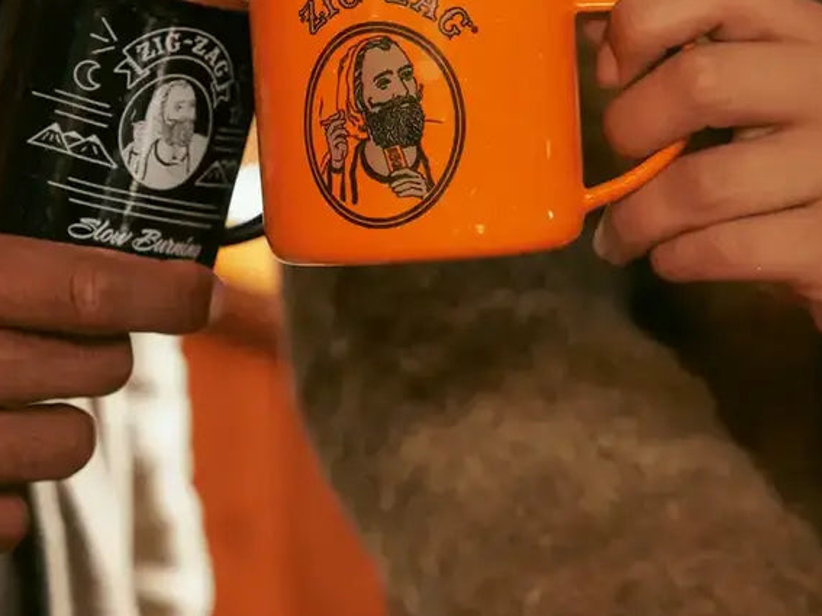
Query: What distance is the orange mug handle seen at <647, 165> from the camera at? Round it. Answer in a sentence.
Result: From the viewpoint of this photo, the orange mug handle seen at <647, 165> is 56 cm away.
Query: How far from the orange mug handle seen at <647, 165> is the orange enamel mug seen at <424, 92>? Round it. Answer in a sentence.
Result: The Euclidean distance from the orange enamel mug seen at <424, 92> to the orange mug handle seen at <647, 165> measures 7 cm.
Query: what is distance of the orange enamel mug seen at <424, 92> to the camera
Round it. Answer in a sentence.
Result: Relative to the camera, the orange enamel mug seen at <424, 92> sits at a depth of 53 cm.
